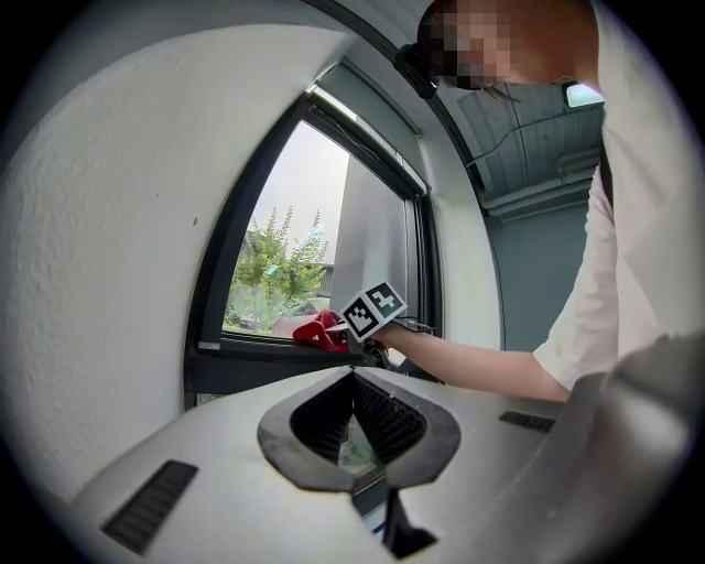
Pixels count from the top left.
Input: Pixel (334, 272) or pixel (451, 289), which one's closer?
Output: Pixel (334, 272).
Input: Find the depth of pixel (202, 293).
Output: Around 7.6 inches.
Input: Guess how far pixel (234, 242) is from the lens.
Output: Around 9.2 inches.
Input: Which is further off, pixel (300, 177) or pixel (420, 293)?
Output: Pixel (420, 293).
Input: Along the viewing direction, how far away is pixel (407, 288)?
Output: Around 28.1 inches.
Input: For the log: distance between pixel (420, 293) and pixel (407, 288)?
Output: Around 2.7 inches.
